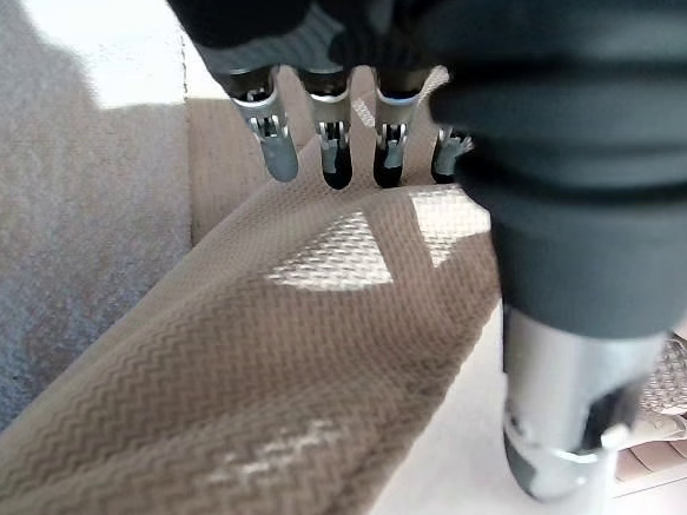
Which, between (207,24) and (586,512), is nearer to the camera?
(207,24)

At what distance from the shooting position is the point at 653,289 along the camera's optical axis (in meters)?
0.065

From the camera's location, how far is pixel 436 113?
0.074m

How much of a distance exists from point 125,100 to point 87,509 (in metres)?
0.263

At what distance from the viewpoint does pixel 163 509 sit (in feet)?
0.292

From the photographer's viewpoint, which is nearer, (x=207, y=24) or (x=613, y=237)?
(x=613, y=237)

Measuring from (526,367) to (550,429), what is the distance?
0.018 m

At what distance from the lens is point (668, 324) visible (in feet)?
0.232

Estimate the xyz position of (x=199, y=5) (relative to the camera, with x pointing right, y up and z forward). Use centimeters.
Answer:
(-3.0, 5.2, 7.9)

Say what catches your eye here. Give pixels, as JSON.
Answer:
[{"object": "beige blanket", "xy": [264, 381]}]

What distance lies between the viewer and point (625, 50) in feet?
0.172

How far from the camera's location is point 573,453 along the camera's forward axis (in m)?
0.088

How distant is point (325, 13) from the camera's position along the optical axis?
76 millimetres

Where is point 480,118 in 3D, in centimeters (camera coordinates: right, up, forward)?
(2.4, 2.4, 6.5)

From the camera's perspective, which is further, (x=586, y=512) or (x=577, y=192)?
(x=586, y=512)

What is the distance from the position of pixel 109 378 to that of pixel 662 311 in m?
0.123

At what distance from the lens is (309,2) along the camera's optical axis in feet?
0.243

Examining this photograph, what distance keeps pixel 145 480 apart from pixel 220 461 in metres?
0.020
